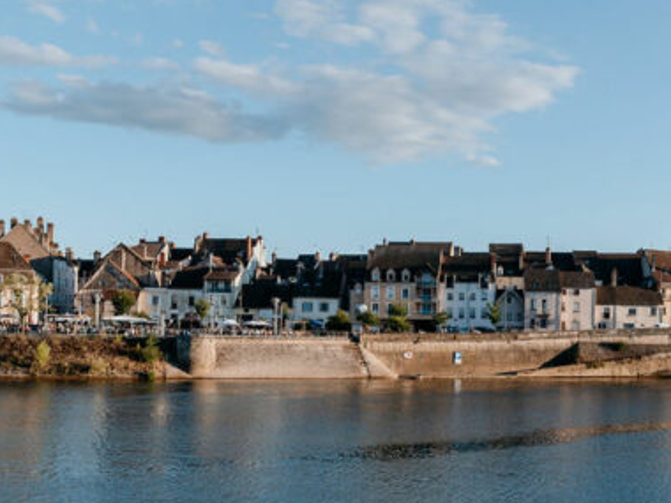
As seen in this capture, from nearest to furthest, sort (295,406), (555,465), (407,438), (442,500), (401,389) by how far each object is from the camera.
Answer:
(442,500) < (555,465) < (407,438) < (295,406) < (401,389)

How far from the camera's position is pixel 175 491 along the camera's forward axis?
106 feet

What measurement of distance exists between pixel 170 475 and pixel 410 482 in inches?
381

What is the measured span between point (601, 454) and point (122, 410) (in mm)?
30208

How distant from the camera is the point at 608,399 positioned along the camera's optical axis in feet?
209

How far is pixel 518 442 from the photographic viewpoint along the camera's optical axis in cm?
4319

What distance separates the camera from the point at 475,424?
49518mm

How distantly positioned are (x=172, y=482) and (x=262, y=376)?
46.1 m

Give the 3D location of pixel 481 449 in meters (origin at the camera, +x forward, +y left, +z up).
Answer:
(41.02, -7.15, -9.77)

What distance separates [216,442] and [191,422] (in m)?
7.25

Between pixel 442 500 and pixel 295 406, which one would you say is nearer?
pixel 442 500

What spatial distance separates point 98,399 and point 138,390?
735 centimetres

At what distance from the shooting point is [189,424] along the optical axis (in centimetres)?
4929

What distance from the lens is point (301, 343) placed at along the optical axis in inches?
3185

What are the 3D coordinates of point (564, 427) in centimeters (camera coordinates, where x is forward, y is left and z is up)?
(4817, -1333, -1037)

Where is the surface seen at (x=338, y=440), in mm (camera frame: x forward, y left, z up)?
(43763, -189, -9734)

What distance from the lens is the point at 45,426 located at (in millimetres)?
48079

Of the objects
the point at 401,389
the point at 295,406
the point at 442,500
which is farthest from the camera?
the point at 401,389

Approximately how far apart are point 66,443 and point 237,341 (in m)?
38.4

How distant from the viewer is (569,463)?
37.2 m

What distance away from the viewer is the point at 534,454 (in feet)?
130

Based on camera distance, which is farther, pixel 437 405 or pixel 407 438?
pixel 437 405

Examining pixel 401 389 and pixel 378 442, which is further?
pixel 401 389
